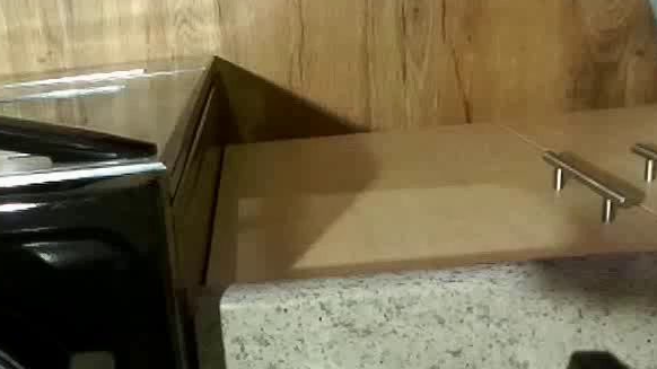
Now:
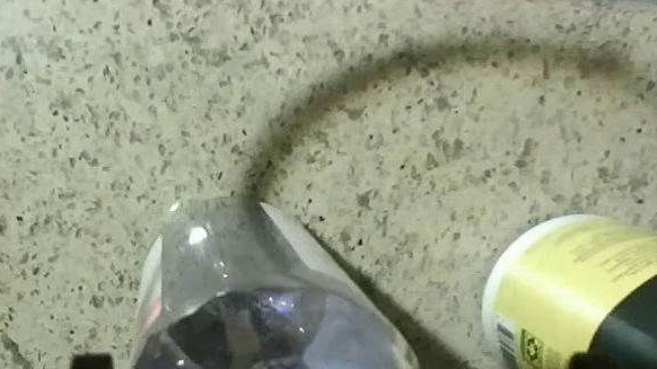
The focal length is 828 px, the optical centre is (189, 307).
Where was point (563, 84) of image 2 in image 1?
[593, 319]
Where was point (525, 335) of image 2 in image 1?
out of view
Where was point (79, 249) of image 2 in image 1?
out of view
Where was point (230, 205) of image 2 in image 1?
out of view
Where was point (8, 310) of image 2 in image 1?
out of view
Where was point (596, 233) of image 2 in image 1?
out of view
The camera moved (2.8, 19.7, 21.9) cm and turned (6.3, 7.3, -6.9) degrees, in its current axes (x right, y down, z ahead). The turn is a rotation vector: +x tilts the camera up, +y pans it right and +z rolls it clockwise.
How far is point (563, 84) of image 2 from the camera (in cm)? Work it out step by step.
Match in image 1: (593, 319)
Lens distortion: small
Without the rotation = (593, 319) rotated by (-6.3, -7.3, 6.9) degrees = (464, 448)
Parallax in y = 448 - 84 = 364 px
Pixels from centre = 448 - 307 = 141 px
Depth = (focal length · move down - pixels from centre · move ahead) / parallax = (828 · 19.7 - 141 · 21.9) / 364 = (16311.6 - 3087.9) / 364 = 13223.7 / 364 = 36.3 cm
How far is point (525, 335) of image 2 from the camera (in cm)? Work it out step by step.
Match in image 1: out of view, so can't triangulate
Estimated depth ≈ 33.2 cm
